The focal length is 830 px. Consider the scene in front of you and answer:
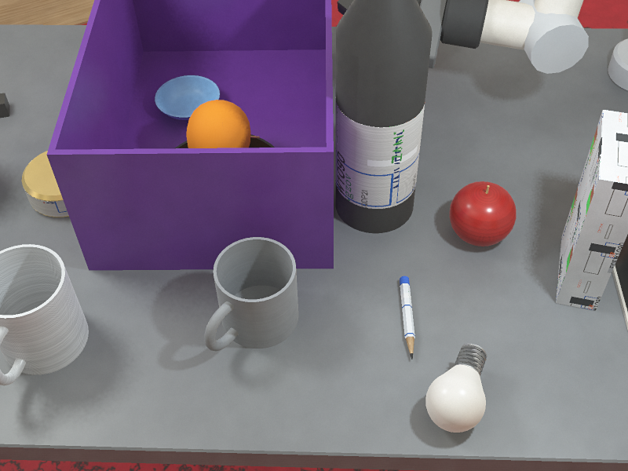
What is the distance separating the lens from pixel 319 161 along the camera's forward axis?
75.2 cm

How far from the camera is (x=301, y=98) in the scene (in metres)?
1.05

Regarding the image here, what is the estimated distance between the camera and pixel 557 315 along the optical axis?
829mm

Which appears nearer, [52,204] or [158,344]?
[158,344]

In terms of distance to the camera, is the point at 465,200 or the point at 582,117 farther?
the point at 582,117

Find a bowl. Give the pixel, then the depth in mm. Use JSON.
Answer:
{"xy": [185, 96], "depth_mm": 1049}

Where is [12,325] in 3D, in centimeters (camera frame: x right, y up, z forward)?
(-26.7, -8.0, 73.1)

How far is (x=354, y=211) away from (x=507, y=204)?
0.526ft

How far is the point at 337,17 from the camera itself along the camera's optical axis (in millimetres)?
2268

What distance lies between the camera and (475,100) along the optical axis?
1.04m

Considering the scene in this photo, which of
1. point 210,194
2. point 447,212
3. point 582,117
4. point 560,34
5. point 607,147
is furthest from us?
point 582,117

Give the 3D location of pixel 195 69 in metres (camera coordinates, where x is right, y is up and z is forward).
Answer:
(-0.156, 0.219, 1.090)

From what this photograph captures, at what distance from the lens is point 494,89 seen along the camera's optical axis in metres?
1.06

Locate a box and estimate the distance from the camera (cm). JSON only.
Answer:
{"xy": [596, 217], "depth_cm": 73.5}

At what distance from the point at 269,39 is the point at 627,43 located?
464mm

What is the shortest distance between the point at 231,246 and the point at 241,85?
1.123 ft

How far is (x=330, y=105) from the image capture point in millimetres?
785

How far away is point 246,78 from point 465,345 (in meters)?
0.49

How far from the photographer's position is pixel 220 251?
852 millimetres
